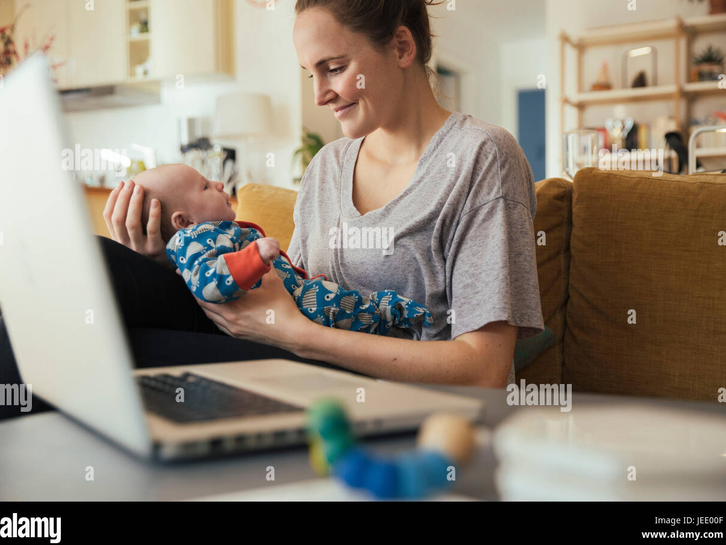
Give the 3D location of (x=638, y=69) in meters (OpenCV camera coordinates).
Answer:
(2.23, -1.64, 5.61)

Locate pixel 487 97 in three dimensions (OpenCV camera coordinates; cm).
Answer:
(153, -215, 855)

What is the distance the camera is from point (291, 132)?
15.9 feet

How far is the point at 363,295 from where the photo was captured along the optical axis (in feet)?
4.16

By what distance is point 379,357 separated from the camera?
1.03m

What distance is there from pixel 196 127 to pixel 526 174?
428 cm

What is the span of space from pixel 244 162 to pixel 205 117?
482 millimetres

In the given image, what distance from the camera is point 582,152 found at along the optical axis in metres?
5.39

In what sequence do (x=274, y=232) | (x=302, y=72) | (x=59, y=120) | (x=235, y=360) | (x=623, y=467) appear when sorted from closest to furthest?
1. (x=623, y=467)
2. (x=59, y=120)
3. (x=235, y=360)
4. (x=274, y=232)
5. (x=302, y=72)

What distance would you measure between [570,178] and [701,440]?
5.50 feet

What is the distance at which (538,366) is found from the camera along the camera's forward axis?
60.1 inches

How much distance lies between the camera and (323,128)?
16.7 feet

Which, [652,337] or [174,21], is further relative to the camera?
[174,21]

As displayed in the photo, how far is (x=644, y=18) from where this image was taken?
5.58m

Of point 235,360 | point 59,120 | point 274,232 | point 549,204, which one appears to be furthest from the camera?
point 274,232

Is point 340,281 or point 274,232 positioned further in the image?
point 274,232

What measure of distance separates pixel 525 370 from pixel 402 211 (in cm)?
52

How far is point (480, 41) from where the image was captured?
8.28m

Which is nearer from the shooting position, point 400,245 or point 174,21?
point 400,245

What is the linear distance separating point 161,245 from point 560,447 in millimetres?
982

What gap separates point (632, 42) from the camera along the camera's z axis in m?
5.58

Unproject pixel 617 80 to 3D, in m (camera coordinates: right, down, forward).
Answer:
(2.09, -1.58, 5.69)

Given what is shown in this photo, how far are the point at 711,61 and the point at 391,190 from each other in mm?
4892
